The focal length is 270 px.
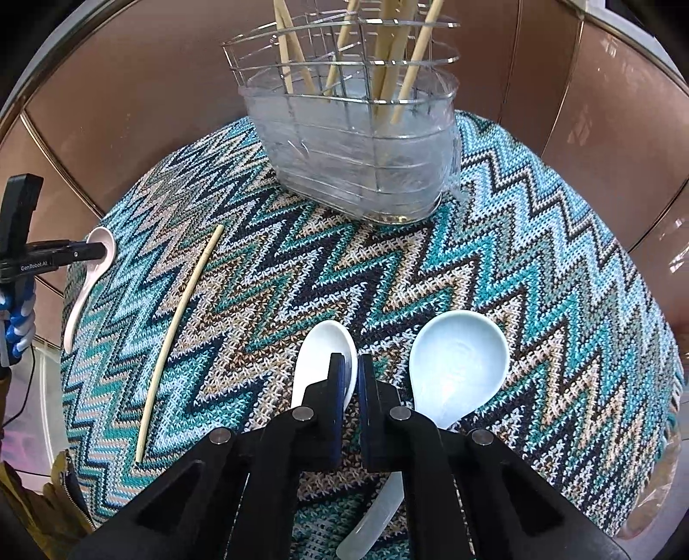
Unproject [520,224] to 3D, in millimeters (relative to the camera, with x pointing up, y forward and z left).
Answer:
(54, 171, -133)

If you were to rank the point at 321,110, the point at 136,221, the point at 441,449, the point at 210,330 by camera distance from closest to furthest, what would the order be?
the point at 441,449 < the point at 321,110 < the point at 210,330 < the point at 136,221

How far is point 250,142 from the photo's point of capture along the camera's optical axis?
252 mm

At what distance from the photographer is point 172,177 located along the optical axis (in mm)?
245

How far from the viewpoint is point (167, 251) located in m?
0.192

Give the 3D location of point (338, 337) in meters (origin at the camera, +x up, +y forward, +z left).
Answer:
(-0.021, 0.126, 0.006)

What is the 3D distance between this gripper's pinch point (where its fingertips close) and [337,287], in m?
0.051

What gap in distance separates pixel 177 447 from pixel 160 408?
30mm

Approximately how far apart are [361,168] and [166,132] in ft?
1.099

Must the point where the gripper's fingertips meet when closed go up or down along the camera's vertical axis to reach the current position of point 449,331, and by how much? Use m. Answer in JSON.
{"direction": "up", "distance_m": 0.018}

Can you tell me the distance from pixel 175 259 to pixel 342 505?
0.213 m

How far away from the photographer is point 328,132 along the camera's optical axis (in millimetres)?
123

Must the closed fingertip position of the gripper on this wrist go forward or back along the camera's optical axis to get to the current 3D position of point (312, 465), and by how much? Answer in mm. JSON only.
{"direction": "back", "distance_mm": 71}

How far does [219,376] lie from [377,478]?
107 mm

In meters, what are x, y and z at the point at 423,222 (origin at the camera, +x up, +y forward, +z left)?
(0.050, 0.177, -0.052)

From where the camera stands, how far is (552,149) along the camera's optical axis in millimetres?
594

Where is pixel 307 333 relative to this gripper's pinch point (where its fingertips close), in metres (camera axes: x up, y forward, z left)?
(0.014, 0.020, 0.026)

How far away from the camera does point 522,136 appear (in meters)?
0.553

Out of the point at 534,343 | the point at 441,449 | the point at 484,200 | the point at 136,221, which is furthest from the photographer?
the point at 136,221

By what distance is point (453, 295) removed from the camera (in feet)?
0.497

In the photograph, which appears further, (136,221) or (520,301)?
(136,221)

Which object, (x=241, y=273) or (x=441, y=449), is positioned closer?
(x=441, y=449)

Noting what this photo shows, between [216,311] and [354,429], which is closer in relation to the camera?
[354,429]

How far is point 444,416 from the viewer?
11.4cm

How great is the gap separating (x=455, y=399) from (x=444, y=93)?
15.0 centimetres

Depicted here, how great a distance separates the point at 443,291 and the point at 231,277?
0.459 ft

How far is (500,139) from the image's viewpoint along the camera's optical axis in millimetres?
213
